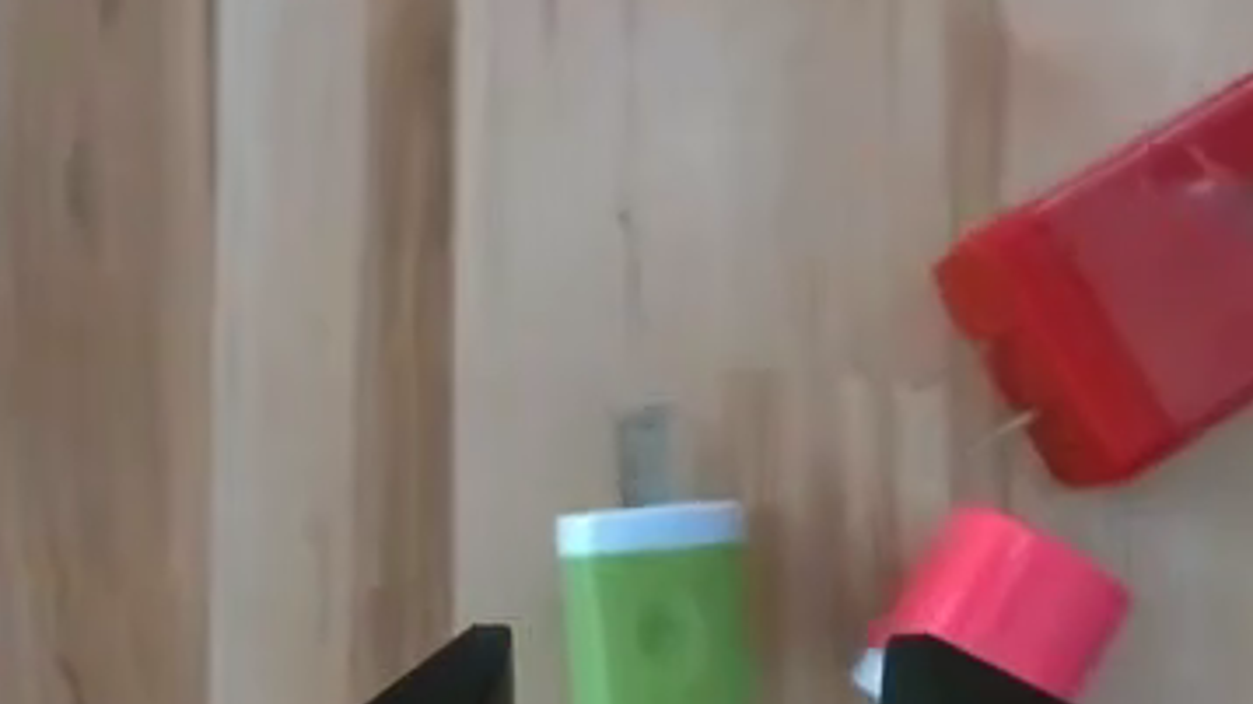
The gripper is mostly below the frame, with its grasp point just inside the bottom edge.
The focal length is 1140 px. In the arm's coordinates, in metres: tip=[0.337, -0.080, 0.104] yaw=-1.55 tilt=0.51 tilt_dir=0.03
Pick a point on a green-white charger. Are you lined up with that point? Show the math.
Green-white charger: at (656, 607)
Spot straight below the gripper: (667, 698)
Error right in the picture: about -0.002 m
Error up in the picture: about 0.014 m
Picture right, in the arm's axes = (cos(yaw), sin(yaw)) = (cos(-1.55), sin(-1.55)) = (0.021, -1.000)
Picture up, in the arm's axes = (-sin(yaw), cos(yaw)) = (1.000, 0.021)
Move = error right * picture right + error up * picture up = -0.002 * (0.021, -1.000) + 0.014 * (1.000, 0.021) = (0.014, 0.002) m
Target = tip + move = (0.337, -0.080) + (0.014, 0.002) = (0.351, -0.078) m
Length of the move = sqrt(0.014^2 + 0.002^2) = 0.014 m
Lined up (within 0.02 m)? 0.014 < 0.02, so yes
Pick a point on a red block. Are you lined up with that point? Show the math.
Red block: at (1174, 271)
Spot straight below the gripper: (667, 698)
Error right in the picture: about 0.079 m
Error up in the picture: about 0.064 m
Picture right, in the arm's axes = (cos(yaw), sin(yaw)) = (cos(-1.55), sin(-1.55)) = (0.021, -1.000)
Picture up, in the arm's axes = (-sin(yaw), cos(yaw)) = (1.000, 0.021)
Move = error right * picture right + error up * picture up = 0.079 * (0.021, -1.000) + 0.064 * (1.000, 0.021) = (0.066, -0.078) m
Target = tip + move = (0.337, -0.080) + (0.066, -0.078) = (0.403, -0.158) m
Length of the move = sqrt(0.066^2 + (-0.078)^2) = 0.102 m
Lined up (within 0.02 m)? 0.102 >= 0.02, so no
